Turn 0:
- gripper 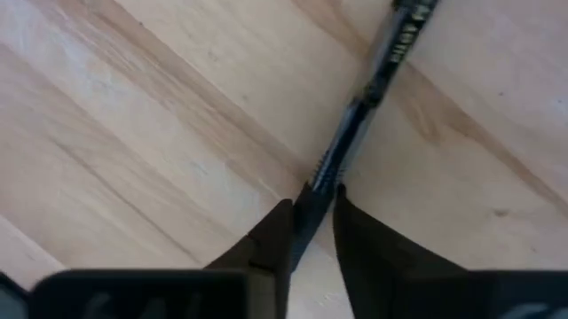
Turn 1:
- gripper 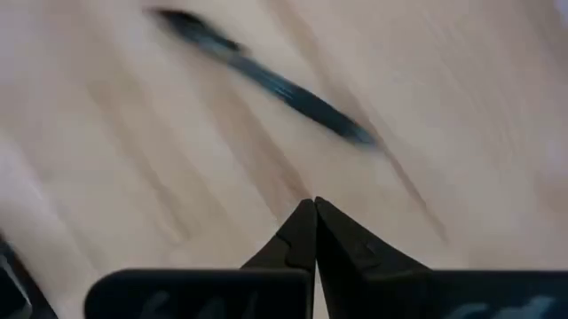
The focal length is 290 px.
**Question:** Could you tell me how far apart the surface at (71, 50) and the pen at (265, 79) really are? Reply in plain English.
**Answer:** It's about 11.9 centimetres.

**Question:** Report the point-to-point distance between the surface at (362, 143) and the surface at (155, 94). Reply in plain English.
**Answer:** Straight line: 11.7 centimetres.

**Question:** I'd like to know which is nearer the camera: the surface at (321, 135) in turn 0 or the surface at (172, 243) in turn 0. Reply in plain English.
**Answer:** The surface at (321, 135) in turn 0, it seems.

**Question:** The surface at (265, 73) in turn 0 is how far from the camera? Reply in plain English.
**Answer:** Looks like 10.1 centimetres.

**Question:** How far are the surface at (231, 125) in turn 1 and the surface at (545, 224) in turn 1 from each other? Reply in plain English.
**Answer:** It comes to 16.3 centimetres.

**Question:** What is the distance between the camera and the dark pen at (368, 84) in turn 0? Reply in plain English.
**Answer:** Estimated at 9.2 centimetres.

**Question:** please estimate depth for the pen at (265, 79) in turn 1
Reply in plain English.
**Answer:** Somewhere near 15.0 centimetres.

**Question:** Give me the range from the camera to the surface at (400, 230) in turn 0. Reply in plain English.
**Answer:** It's roughly 10.8 centimetres from the lens.

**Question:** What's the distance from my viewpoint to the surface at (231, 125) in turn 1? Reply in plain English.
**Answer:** It's 15.6 centimetres away.

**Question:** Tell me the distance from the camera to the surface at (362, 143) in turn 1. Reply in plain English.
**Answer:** 14.6 centimetres from the camera.

